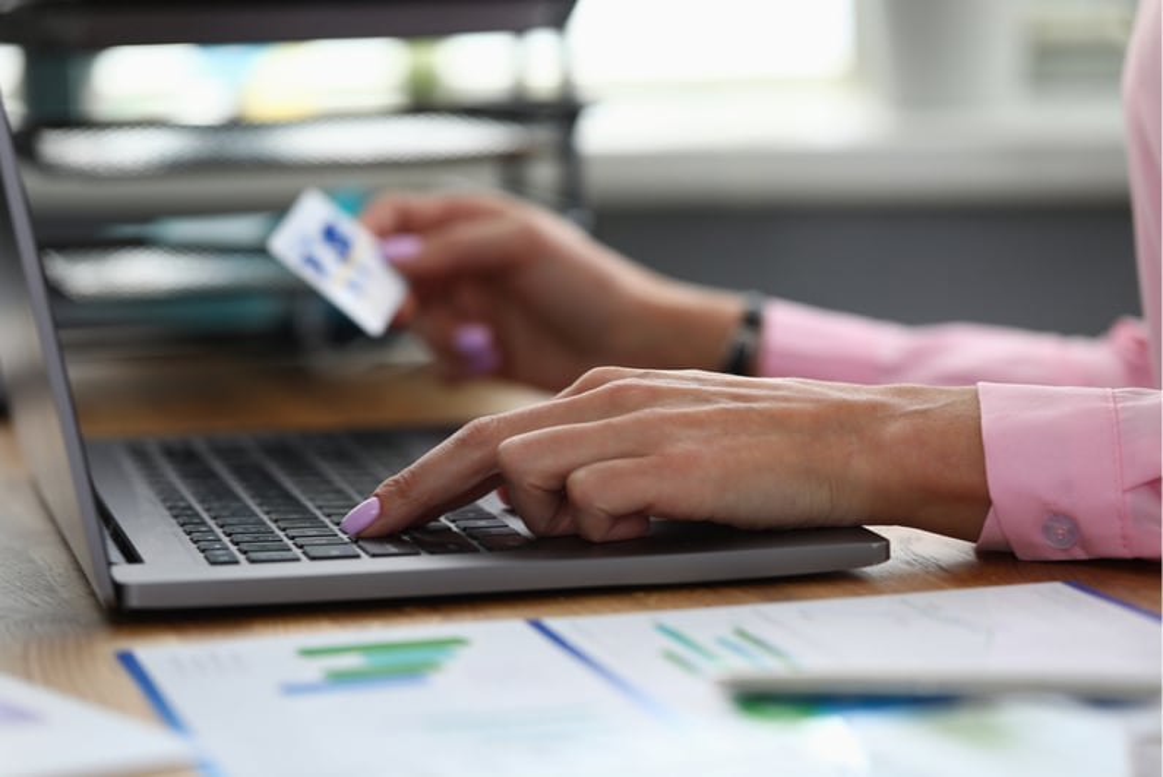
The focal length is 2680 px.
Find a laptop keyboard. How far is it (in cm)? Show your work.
Pixel: (299, 498)
Edges: (141, 471), (530, 539)
Size in the image = √((530 - 141)² + (539 - 471)²) = 395 px
Actual size ≈ 13.9 cm
Distance from the camera = focal length × actual size / size in the image = 2680 × 13.9 / 395 = 94.3 cm
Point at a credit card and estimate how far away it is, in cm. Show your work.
Pixel: (338, 261)
Edges: (290, 209), (391, 321)
Size in the image = √((391 - 290)² + (321 - 209)²) = 151 px
Actual size ≈ 6.7 cm
Distance from the camera = focal length × actual size / size in the image = 2680 × 6.7 / 151 = 118.9 cm
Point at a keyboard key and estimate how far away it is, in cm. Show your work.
Pixel: (445, 545)
Edges: (405, 536), (479, 549)
Size in the image = √((479 - 405)² + (549 - 536)²) = 75 px
Actual size ≈ 2.4 cm
Distance from the camera = focal length × actual size / size in the image = 2680 × 2.4 / 75 = 85.8 cm
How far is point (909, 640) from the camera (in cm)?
77.9
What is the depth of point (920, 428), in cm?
87.5
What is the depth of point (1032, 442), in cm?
87.6
